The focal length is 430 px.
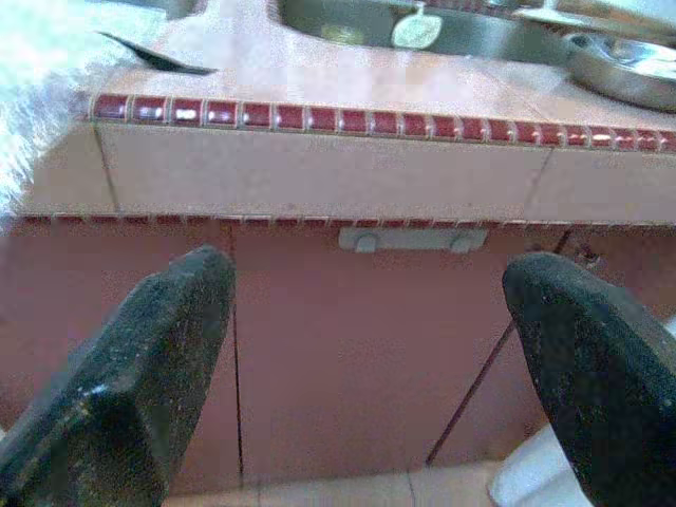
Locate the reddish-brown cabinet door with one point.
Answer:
(349, 349)

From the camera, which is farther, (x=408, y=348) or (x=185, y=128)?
(x=408, y=348)

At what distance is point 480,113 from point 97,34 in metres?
0.262

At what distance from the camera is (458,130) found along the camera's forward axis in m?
0.271

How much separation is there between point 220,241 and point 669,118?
1.246ft

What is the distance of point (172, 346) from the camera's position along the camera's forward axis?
2.60 inches

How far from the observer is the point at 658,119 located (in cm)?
33.6

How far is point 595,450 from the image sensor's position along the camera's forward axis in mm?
69

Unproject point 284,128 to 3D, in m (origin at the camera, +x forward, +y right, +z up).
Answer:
(0.247, -0.030, 0.070)

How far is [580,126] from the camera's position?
29.9 cm

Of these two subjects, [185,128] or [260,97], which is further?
[260,97]

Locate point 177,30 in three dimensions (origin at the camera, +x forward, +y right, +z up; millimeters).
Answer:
(369, -137, 190)

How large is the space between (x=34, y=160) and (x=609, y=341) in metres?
0.264

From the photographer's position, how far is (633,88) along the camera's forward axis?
0.342 m

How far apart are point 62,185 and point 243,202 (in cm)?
10.1

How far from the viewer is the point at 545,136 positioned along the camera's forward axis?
0.285 meters

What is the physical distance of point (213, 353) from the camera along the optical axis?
86mm

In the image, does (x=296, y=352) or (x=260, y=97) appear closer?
(x=260, y=97)
